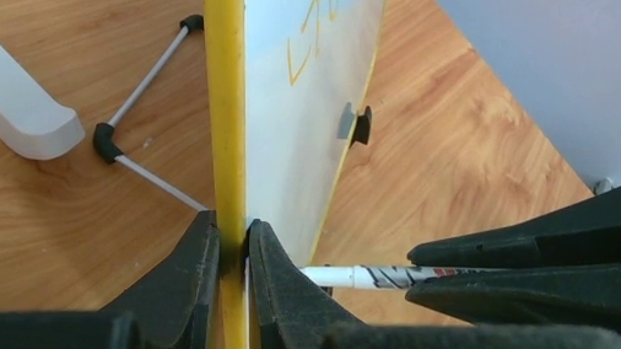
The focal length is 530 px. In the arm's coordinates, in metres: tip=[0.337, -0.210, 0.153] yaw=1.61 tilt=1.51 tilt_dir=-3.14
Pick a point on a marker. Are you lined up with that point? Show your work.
Marker: pixel (333, 277)
Where the gripper would land if lowered straight down: (233, 228)
Offset right in the picture ≈ 0.069 m
Offset up in the picture ≈ 0.017 m (as if seen from straight overhead; perspective puts the point's pixel below the landing spot)
Picture right, in the arm's axes = (cos(yaw), sin(yaw)) = (cos(1.61), sin(1.61)) = (-0.039, 0.999)
Picture up, in the arm's axes = (-sin(yaw), cos(yaw)) = (-0.999, -0.039)
Move = offset right · picture right + offset up · picture up = 0.069 · (-0.039, 0.999) + 0.017 · (-0.999, -0.039) = (-0.020, 0.068) m
Target = tip + move = (0.337, -0.210) + (-0.020, 0.068) = (0.317, -0.142) m
Distance to move = √((-0.020)² + 0.068²) = 0.071 m
Lined up (within 0.02 m)? 0.071 ≥ 0.02, so no
